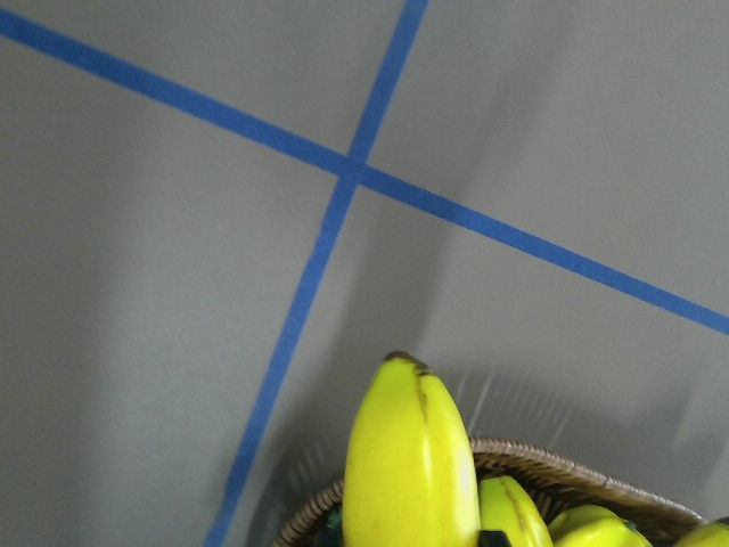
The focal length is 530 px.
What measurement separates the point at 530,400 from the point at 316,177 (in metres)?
0.182

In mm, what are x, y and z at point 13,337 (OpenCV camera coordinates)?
(-166, 31, 247)

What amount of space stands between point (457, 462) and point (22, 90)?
0.227 m

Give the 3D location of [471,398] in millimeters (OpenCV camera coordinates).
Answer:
(61, 73, 304)

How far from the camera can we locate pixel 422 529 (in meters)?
0.138

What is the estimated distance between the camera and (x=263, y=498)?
295mm

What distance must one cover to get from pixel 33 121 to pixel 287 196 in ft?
0.370

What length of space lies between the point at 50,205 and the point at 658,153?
12.13 inches

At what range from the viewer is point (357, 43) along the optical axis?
0.795 ft

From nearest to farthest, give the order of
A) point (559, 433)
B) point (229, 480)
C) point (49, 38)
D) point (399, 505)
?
point (399, 505) → point (49, 38) → point (229, 480) → point (559, 433)

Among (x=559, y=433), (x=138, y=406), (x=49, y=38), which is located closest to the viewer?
(x=49, y=38)

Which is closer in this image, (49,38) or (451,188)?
(49,38)

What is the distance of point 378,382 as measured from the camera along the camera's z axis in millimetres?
170

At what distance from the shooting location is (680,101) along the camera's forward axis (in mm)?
281

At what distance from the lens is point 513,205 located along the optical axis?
27.9 centimetres

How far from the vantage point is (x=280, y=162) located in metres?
0.250

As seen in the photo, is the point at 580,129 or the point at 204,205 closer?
the point at 204,205

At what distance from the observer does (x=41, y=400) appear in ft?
0.844

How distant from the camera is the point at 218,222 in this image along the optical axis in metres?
0.251

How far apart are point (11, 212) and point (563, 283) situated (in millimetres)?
278

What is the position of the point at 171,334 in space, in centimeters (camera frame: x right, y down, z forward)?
(-9.6, 3.1, 26.1)

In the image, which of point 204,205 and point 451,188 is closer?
point 204,205

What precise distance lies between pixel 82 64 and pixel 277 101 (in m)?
0.083
